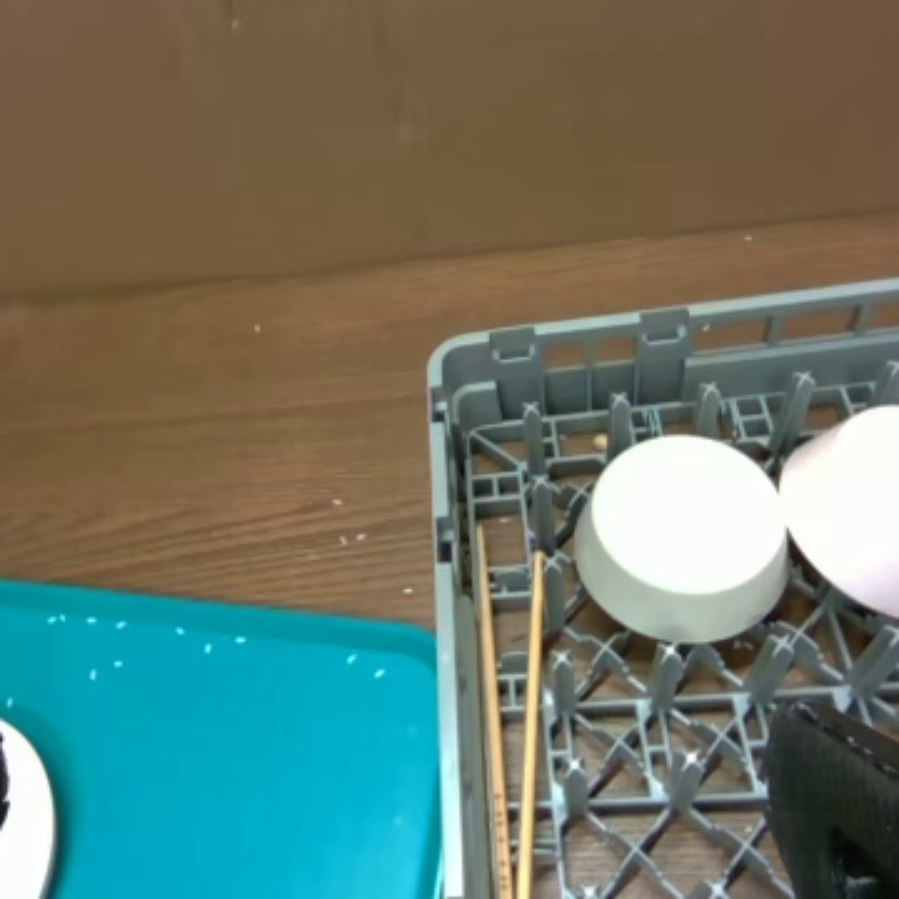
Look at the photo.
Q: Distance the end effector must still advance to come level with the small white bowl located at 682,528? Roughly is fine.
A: Measured along the approach axis, the fingertips are short of the small white bowl located at 682,528 by 300mm.
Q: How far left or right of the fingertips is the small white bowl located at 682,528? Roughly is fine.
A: Taken left-right from the claw, the small white bowl located at 682,528 is located 155mm right.
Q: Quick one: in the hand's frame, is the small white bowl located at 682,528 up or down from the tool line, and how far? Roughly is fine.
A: The up/down offset of the small white bowl located at 682,528 from the tool axis, in the end effector's frame, is 145mm down.
